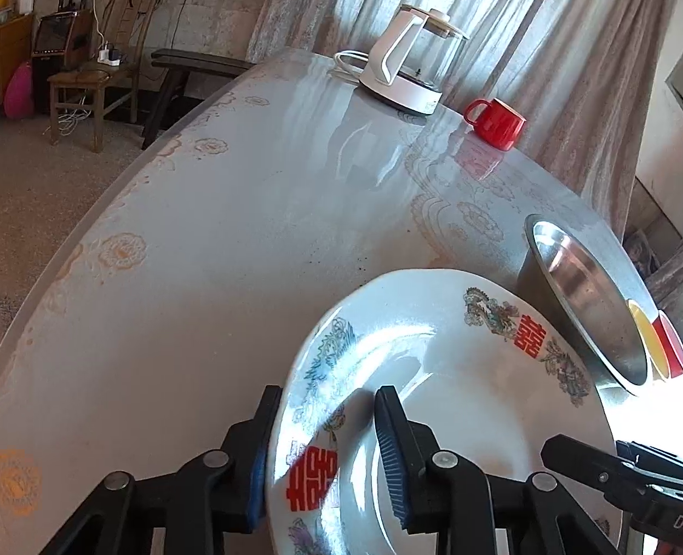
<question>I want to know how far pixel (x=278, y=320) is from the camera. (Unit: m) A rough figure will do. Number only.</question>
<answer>0.15</answer>
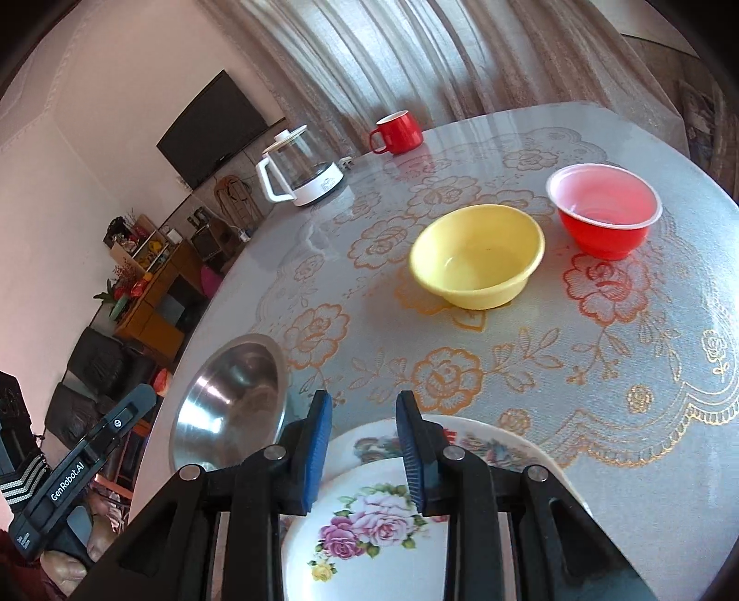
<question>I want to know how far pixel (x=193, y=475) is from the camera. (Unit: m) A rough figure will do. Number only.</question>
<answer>0.06</answer>
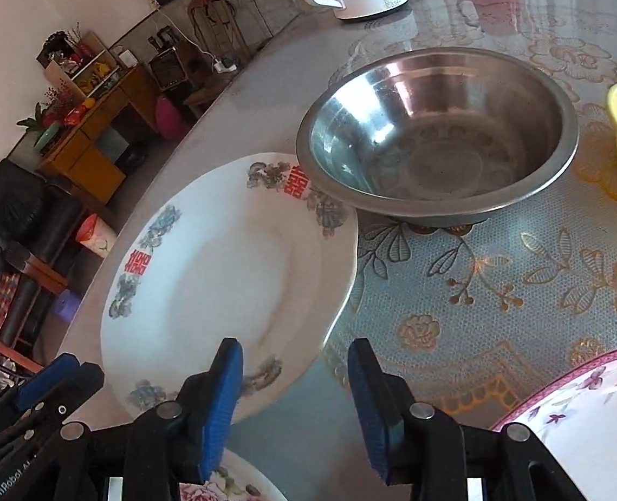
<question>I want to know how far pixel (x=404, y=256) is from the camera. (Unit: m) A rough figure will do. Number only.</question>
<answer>0.19</answer>
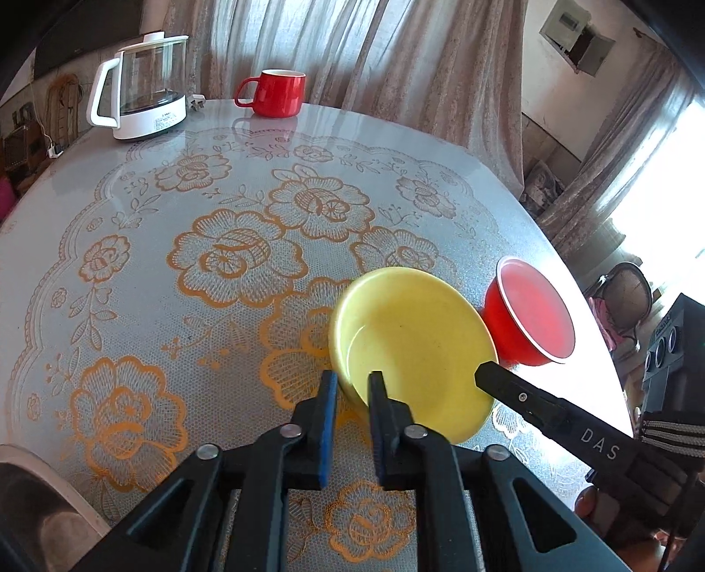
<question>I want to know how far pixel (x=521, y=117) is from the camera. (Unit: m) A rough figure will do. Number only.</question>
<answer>1.13</answer>
